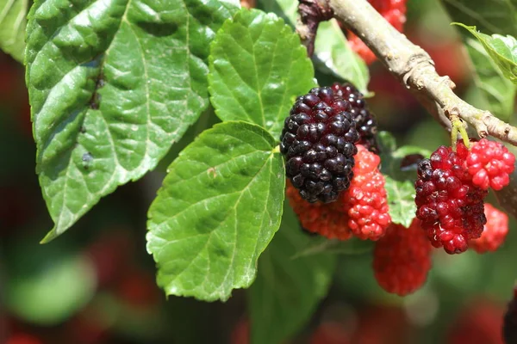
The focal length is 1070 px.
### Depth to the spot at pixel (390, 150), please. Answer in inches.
9.8 inches

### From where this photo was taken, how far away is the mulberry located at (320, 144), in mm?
213 millimeters

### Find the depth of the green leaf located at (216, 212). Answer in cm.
22.4 centimeters

